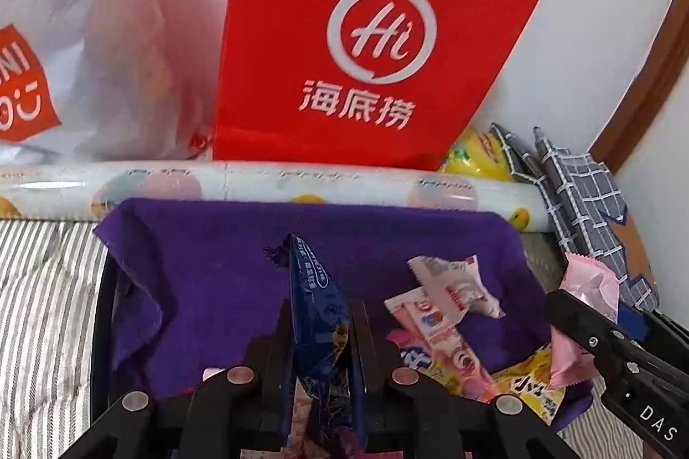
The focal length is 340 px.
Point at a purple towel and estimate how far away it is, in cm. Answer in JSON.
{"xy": [203, 290], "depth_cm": 21.0}
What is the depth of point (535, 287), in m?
0.260
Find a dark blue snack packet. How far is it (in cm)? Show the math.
Location: (320, 310)
Edge pixels: (294, 339), (350, 326)
Size in pixels = sqrt((350 - 294)^2 + (339 - 326)^2) = 57 px
Real size: about 1.8 cm
Distance from the camera = focal length * real size / size in pixels = 340 * 1.8 / 57 = 10.7 cm
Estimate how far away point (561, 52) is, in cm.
35.4
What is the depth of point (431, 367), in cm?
16.1
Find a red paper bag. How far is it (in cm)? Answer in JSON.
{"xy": [378, 10], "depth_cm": 20.6}
